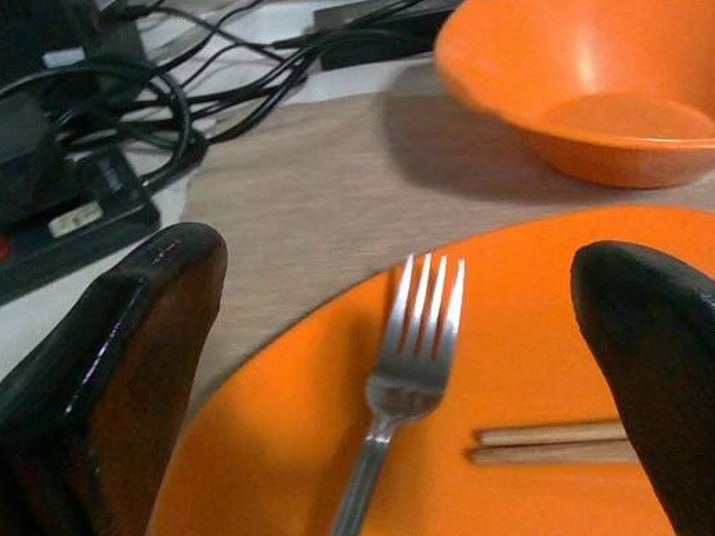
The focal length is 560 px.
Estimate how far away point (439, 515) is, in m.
0.154
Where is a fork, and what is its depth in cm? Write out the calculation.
Position in the image: (392, 377)
Edge pixels: (367, 392), (431, 410)
Span in pixels = √((431 − 367)² + (410 − 392)²) = 66 px
Actual span ≈ 2.1 cm
Depth = focal length × actual span / span in pixels = 560 × 2.1 / 66 = 17.8 cm
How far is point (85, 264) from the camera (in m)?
0.288
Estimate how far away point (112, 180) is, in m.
0.298
